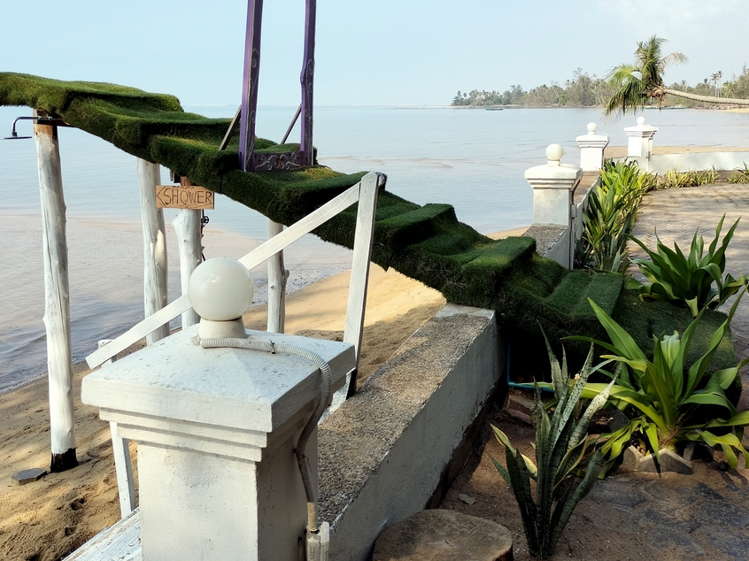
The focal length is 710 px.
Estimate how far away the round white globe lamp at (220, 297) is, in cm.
152.6
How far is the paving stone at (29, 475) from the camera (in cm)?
549.2
